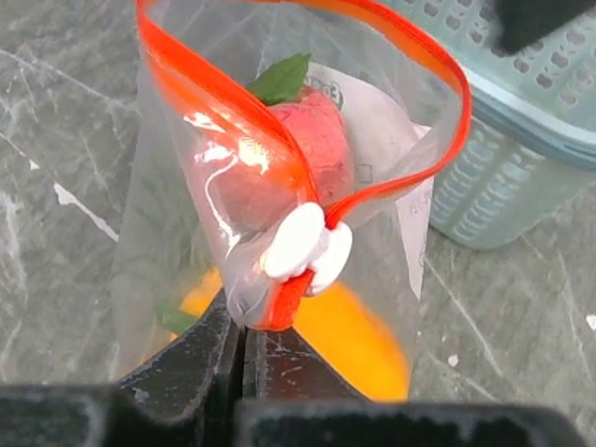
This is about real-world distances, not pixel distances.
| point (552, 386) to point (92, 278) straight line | 32 cm. |
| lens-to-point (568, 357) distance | 39 cm. |
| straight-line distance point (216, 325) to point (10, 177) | 37 cm. |
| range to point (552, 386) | 38 cm. |
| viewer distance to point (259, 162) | 12 cm. |
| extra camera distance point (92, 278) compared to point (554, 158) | 12 cm. |
